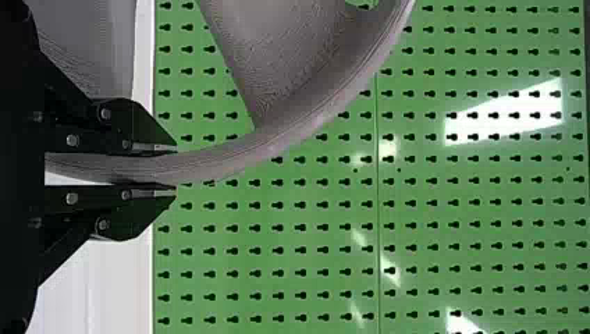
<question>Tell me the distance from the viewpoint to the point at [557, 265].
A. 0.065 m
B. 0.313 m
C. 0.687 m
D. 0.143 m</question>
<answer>C</answer>
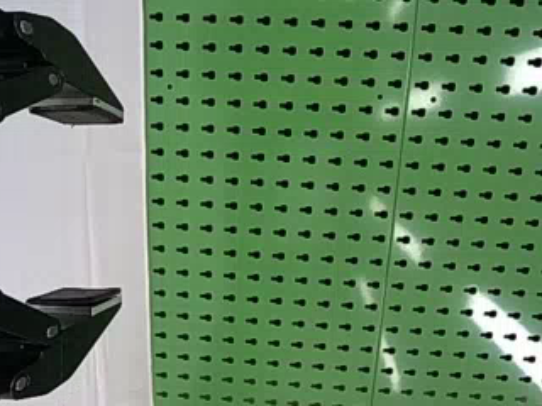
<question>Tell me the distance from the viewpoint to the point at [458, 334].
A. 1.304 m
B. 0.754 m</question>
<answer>B</answer>
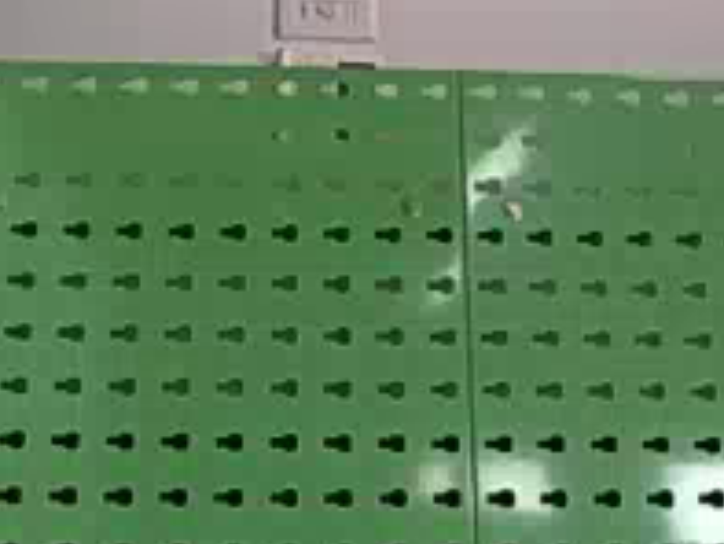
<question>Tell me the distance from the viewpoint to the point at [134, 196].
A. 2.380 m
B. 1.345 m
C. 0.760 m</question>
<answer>C</answer>
